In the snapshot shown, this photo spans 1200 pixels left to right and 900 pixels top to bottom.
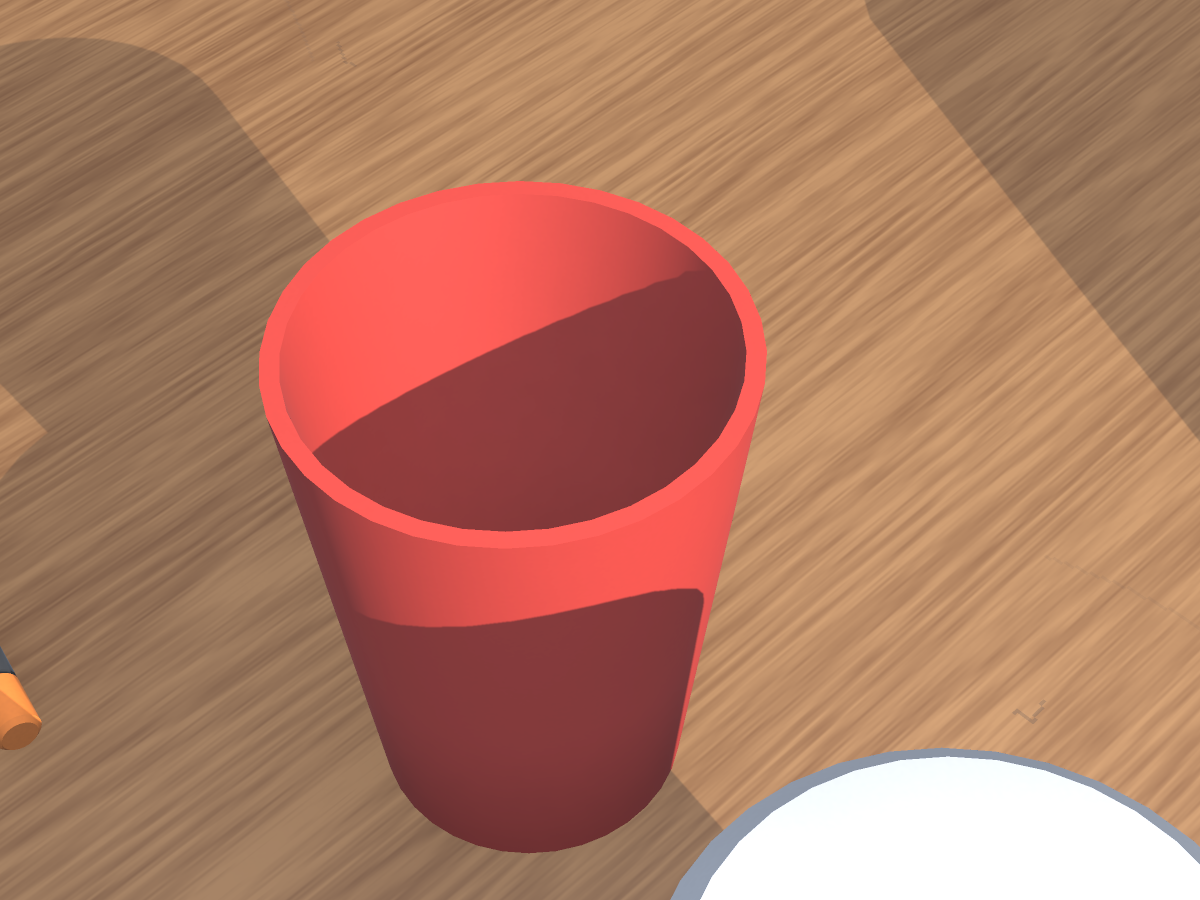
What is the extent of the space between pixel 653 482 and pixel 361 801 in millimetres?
75

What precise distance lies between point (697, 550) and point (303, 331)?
0.07 meters

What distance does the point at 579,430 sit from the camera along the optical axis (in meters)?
0.40

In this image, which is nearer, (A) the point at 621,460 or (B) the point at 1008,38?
(A) the point at 621,460

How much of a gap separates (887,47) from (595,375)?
0.18 meters

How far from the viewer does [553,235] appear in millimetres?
375

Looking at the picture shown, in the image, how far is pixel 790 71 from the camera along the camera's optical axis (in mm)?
538

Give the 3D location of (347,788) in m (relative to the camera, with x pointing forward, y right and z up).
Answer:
(0.411, -0.044, -0.059)

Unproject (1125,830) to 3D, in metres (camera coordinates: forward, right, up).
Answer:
(0.275, 0.061, -0.044)

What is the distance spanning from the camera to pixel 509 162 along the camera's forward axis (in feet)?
1.70

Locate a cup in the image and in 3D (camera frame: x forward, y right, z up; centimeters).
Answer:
[519,425], at (40.2, -1.4, 0.4)

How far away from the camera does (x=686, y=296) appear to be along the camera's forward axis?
36.8 centimetres

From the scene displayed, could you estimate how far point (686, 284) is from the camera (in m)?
0.37

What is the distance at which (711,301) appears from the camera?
362 mm

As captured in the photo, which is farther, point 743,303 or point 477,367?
point 477,367

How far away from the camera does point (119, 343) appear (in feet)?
1.58

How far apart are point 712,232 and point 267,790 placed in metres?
0.16
